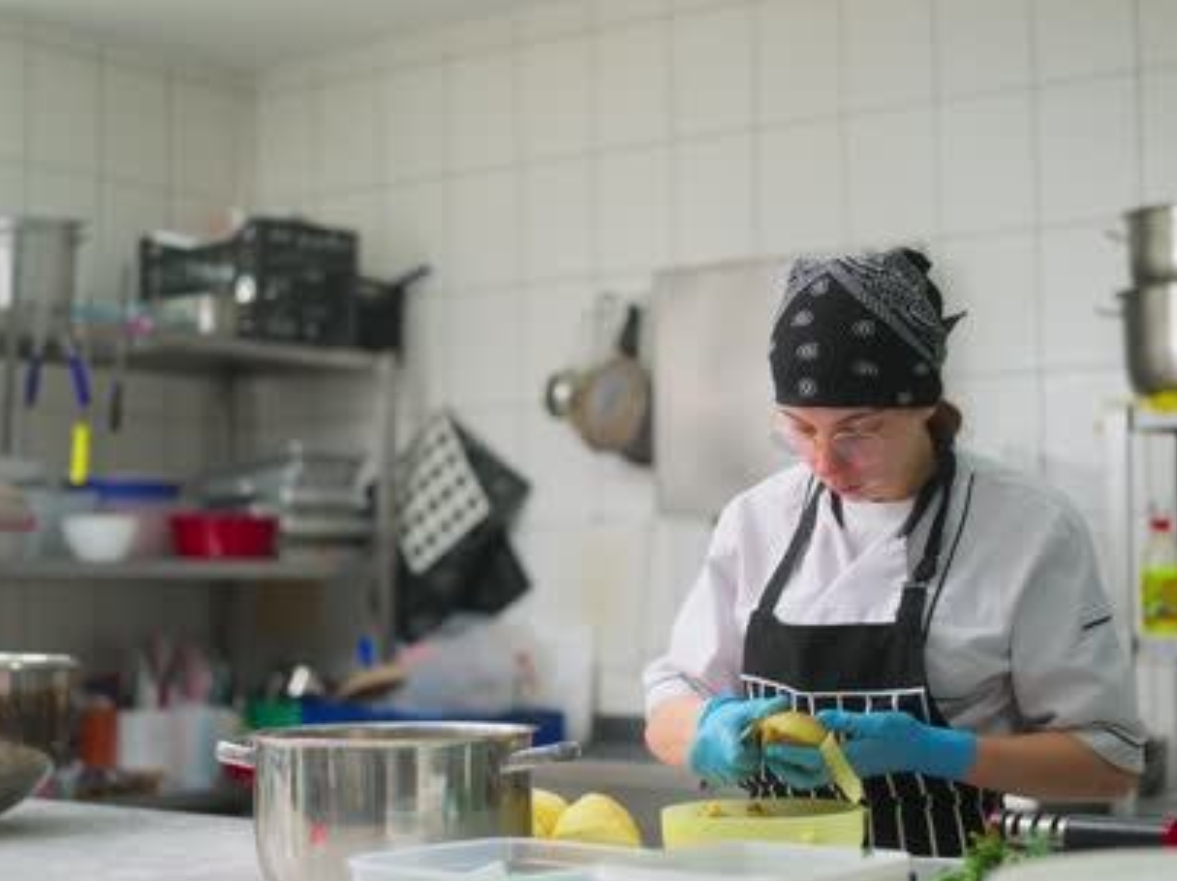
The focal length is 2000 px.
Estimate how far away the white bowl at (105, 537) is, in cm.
464.8
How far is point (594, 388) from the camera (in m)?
4.824
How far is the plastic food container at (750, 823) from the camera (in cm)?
166.5
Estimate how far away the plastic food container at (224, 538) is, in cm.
482.0
